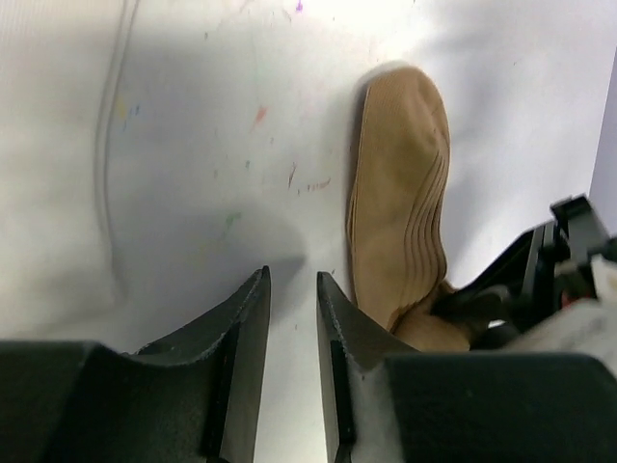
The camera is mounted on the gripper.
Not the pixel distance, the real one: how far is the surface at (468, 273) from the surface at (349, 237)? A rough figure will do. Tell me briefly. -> Measured point to point, the surface at (468, 273) and the surface at (349, 237) are 15 centimetres apart.
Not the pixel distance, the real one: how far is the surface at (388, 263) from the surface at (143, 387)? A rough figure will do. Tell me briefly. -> Measured point to point, the surface at (388, 263) and the surface at (143, 387) are 17 centimetres apart.
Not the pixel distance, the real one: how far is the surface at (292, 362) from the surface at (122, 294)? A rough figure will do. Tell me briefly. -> Measured point to point, the surface at (292, 362) and the surface at (122, 294) are 9 centimetres apart.
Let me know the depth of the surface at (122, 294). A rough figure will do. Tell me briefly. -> The surface at (122, 294) sits 12 centimetres from the camera.
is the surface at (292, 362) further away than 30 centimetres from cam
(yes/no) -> no
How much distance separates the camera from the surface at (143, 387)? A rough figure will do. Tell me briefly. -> The distance between the lens and the surface at (143, 387) is 4 centimetres.
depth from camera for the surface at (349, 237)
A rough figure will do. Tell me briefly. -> Looking through the camera, the surface at (349, 237) is about 18 centimetres away.
